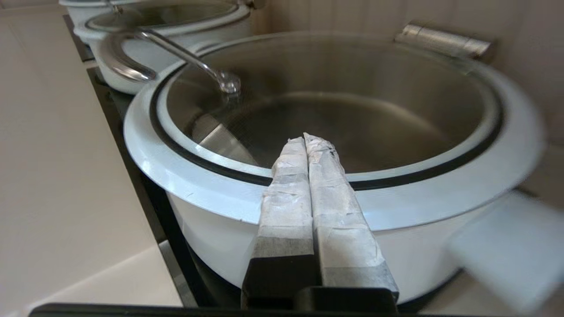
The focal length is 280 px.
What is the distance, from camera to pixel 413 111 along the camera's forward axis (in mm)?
331

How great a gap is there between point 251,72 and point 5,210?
321 mm

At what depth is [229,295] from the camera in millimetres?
214

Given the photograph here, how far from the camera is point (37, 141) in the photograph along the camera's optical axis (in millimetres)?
401

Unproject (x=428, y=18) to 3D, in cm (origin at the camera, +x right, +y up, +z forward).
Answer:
(20.1, 19.6, 37.9)

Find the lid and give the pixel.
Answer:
[440, 193]

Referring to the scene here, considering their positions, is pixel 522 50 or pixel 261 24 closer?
pixel 522 50

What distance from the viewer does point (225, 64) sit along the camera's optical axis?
1.088 ft

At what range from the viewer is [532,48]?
29.9 centimetres

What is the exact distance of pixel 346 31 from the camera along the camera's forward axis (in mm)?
501

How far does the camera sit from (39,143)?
394 mm

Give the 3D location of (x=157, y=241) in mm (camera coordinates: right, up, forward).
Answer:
(-115, -76, 257)

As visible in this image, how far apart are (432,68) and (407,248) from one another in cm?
23.4

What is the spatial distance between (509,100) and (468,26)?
0.170 meters

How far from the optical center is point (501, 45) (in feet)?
1.054

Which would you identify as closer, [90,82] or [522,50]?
[522,50]

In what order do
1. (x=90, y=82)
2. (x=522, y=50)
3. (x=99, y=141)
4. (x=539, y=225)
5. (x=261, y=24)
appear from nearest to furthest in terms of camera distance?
(x=539, y=225), (x=522, y=50), (x=99, y=141), (x=90, y=82), (x=261, y=24)

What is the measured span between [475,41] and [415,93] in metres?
0.099
